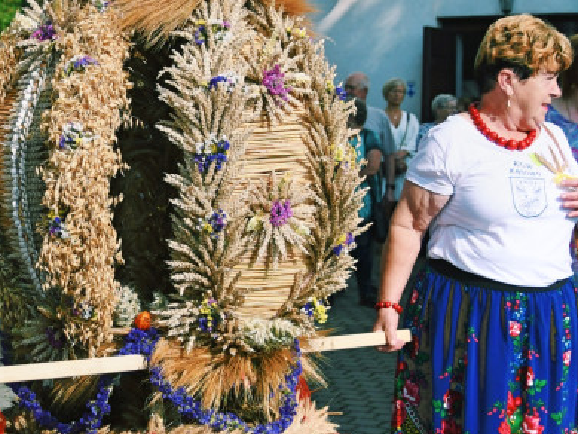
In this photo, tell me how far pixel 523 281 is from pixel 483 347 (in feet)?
0.88

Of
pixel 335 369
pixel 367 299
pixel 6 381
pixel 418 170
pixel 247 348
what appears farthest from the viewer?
pixel 367 299

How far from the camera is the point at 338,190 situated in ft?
13.0

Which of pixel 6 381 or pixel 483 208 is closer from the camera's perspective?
pixel 6 381

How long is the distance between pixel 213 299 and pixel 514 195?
4.21 feet

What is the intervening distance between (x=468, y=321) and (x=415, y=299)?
29 cm

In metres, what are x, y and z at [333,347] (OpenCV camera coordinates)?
(0.14, 0.41, 4.04)

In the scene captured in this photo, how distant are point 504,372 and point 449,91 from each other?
14.2 metres

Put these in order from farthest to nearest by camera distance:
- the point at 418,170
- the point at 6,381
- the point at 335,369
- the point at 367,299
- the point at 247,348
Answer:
the point at 367,299, the point at 335,369, the point at 418,170, the point at 247,348, the point at 6,381

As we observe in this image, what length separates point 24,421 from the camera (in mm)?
3890

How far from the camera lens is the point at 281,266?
3874mm

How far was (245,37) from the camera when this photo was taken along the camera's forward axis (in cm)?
385

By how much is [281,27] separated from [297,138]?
384mm

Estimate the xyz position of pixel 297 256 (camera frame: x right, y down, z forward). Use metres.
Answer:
(0.02, 0.12, 3.91)

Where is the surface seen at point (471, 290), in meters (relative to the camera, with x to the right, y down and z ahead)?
(0.63, 0.26, 4.55)

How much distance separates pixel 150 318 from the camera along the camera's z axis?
3.79 meters

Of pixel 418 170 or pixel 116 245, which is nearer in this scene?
pixel 116 245

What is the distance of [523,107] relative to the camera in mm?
4567

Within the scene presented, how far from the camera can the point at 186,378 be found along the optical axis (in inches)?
149

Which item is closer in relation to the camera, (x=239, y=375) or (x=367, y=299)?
(x=239, y=375)

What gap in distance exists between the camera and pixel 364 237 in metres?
12.6

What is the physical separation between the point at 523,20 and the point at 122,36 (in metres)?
1.52

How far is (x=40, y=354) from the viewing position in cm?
369
